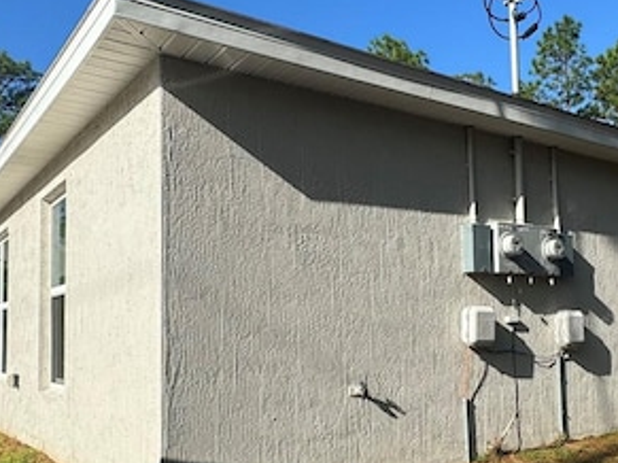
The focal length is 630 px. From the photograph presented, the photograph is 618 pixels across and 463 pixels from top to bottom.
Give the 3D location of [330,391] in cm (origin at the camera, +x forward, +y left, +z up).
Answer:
(401, -15, -104)

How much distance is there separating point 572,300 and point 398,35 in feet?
69.2

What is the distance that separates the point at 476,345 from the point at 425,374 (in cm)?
51

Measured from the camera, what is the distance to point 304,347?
3974 millimetres

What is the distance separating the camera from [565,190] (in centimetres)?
547

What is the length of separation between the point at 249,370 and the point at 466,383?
5.74ft

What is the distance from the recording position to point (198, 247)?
3779 mm

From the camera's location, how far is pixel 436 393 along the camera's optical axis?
4.42m

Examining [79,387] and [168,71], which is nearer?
[168,71]

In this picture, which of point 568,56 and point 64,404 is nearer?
point 64,404

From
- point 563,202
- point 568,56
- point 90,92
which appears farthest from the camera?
point 568,56

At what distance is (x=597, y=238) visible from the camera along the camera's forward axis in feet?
18.3

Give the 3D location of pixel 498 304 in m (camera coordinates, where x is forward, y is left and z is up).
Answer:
(4.84, -1.53, -0.59)

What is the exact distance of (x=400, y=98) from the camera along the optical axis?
4.39 m

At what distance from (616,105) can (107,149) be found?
73.3 feet

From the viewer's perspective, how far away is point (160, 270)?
368 centimetres

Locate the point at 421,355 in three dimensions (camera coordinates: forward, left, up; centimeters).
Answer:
(439, -82, -90)

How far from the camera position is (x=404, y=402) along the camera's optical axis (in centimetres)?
427

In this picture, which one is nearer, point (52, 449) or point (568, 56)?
point (52, 449)

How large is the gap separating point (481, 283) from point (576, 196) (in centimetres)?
153

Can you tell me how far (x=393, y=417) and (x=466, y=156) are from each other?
2109 millimetres

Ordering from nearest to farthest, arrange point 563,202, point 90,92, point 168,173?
point 168,173 < point 90,92 < point 563,202

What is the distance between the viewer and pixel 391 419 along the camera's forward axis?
421 centimetres
